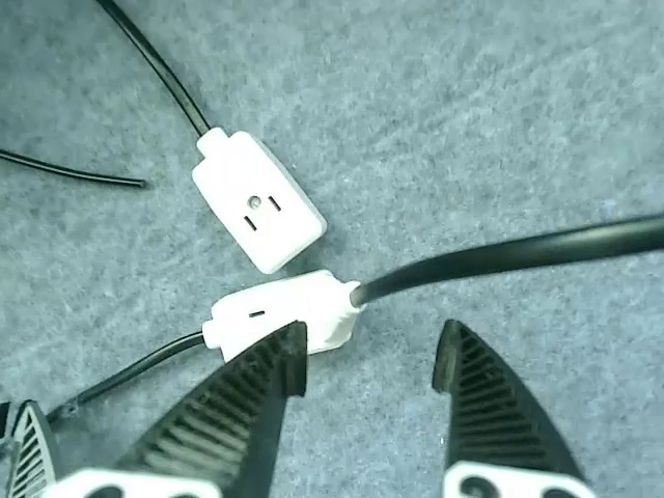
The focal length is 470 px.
[INFO] estimated depth of pixel column 127, row 408: 20.9cm
[INFO] range pixel column 196, row 225 to pixel column 85, row 266: 5.2cm
[INFO] estimated depth of pixel column 258, row 327: 17.6cm
